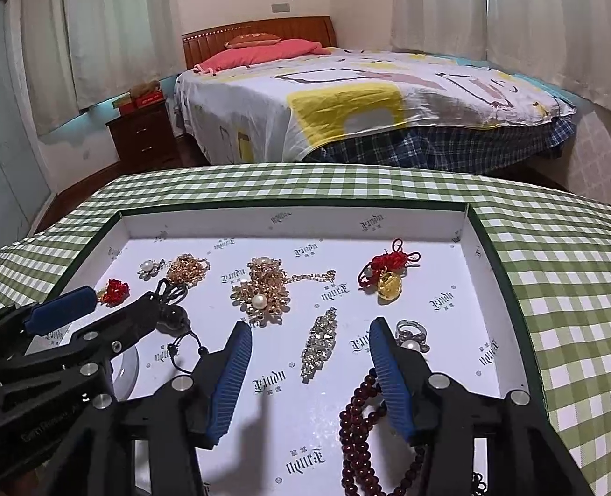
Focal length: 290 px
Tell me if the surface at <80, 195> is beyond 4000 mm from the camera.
Nope
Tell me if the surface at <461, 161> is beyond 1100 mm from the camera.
Nope
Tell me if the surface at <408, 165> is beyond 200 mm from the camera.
Yep
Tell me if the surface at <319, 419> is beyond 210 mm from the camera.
Nope
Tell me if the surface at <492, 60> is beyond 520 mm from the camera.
Yep
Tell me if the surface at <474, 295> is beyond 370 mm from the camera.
Nope
